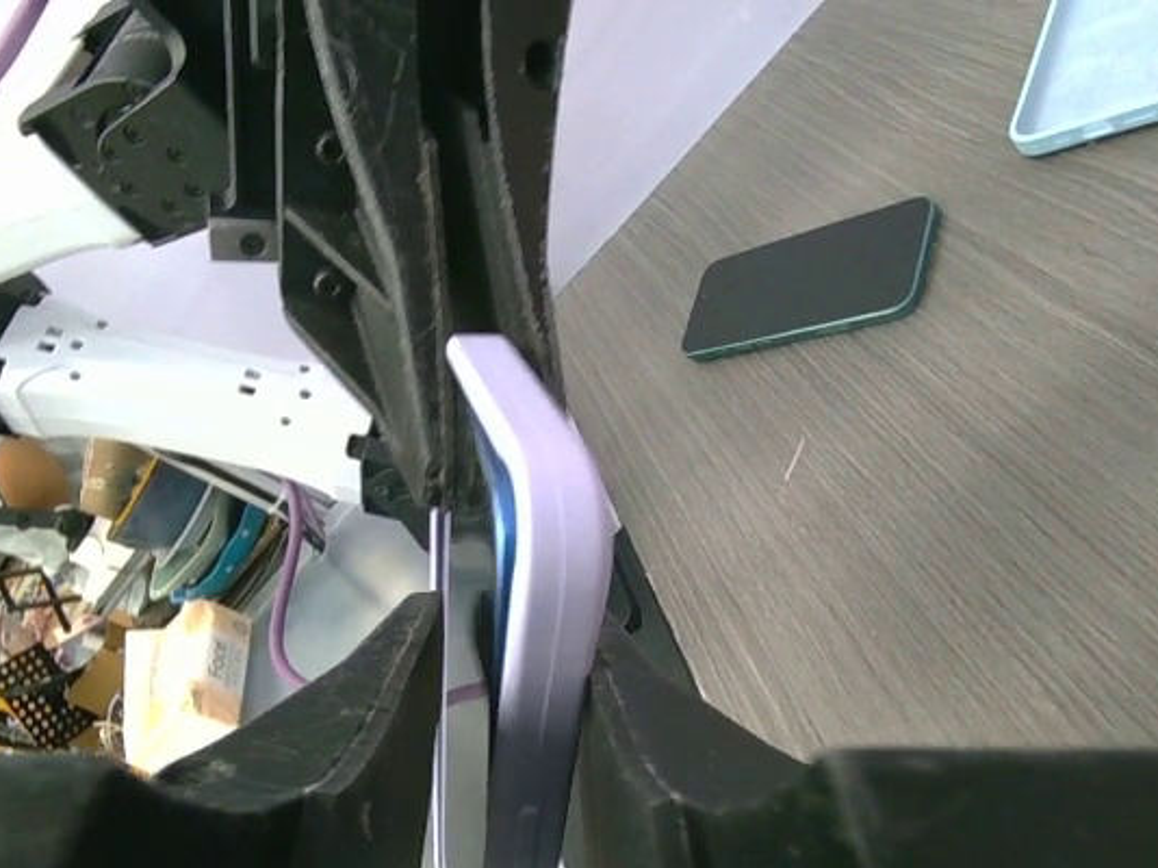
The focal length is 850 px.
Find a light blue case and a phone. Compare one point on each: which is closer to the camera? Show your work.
Light blue case: at (1117, 66), depth ≈ 37.3 cm
Phone: at (853, 272), depth ≈ 43.6 cm
Depths: 37.3 < 43.6
Closer: light blue case
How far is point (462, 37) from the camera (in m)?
0.154
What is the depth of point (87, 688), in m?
3.229
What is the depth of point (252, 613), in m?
0.863
